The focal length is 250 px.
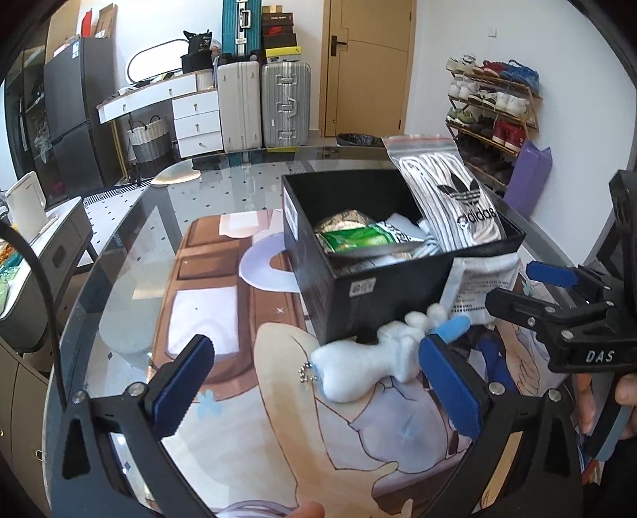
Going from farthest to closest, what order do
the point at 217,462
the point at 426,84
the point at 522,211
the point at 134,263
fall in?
the point at 426,84 → the point at 522,211 → the point at 134,263 → the point at 217,462

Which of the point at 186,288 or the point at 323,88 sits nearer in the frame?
the point at 186,288

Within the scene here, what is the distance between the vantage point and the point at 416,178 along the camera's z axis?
0.542ft

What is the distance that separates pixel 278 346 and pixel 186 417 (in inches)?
3.14

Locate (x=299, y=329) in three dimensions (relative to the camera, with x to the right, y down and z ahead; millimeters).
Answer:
(-12, 45, 168)

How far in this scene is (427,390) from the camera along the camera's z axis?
134 millimetres

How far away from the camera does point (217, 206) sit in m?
0.305

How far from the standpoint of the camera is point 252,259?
21.9cm

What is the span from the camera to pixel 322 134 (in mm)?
2135

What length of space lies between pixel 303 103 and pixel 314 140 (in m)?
0.540

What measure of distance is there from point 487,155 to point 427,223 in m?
1.651

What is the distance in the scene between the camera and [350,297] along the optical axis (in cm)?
11.5

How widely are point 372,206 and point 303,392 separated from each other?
6.80 inches

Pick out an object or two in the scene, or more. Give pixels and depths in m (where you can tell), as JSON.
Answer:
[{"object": "black shoe box", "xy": [382, 291], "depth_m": 0.122}, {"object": "green packet", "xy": [354, 239], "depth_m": 0.149}, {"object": "round glass table", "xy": [131, 255]}, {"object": "bead chain", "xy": [303, 374]}, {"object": "white flat packet", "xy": [478, 287], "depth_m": 0.141}]

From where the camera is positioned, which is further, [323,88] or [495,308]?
[323,88]

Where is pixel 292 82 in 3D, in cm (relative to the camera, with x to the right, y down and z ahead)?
(-17.4, -125.1, 133.5)

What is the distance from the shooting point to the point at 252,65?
1199mm

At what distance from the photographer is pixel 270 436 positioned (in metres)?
0.112
